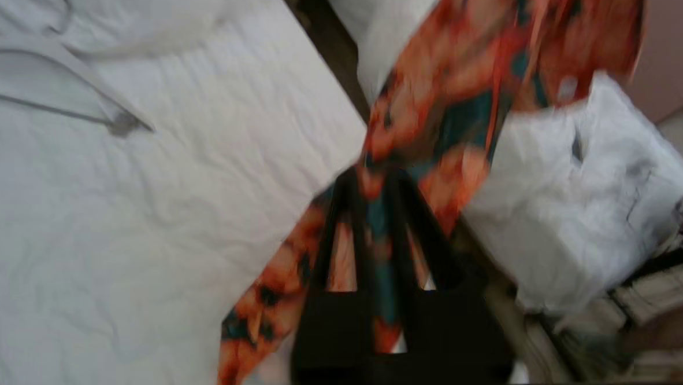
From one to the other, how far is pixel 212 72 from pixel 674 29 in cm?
249.1

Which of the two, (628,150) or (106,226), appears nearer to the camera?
(106,226)

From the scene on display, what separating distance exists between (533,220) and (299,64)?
0.84m

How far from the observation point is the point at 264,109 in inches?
35.74

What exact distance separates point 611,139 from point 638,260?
1.349ft

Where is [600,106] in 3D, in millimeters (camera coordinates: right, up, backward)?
(959, 317, -1378)

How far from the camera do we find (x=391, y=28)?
54.06 inches

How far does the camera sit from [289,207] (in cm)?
79.1

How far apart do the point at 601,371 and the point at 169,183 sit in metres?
1.78

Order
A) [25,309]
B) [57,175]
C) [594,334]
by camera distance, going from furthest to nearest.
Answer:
[594,334], [57,175], [25,309]

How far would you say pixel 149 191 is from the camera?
0.70 m

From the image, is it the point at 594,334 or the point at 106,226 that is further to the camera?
the point at 594,334

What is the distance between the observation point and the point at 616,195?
1.22m

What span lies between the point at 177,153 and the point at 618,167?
1358 mm

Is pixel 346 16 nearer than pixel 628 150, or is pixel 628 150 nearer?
pixel 628 150

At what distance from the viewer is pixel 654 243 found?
1.24 m

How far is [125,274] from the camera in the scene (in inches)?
23.70

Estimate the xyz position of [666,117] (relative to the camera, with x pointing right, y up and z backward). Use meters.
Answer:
(2.003, 0.463, -2.295)

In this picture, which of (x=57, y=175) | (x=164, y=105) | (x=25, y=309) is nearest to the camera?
(x=25, y=309)

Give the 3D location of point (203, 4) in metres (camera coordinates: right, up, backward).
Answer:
(-0.329, 0.446, -0.879)

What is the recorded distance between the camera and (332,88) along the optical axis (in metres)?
1.05

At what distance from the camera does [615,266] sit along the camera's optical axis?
112.0 cm

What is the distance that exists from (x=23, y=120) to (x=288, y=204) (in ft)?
1.68
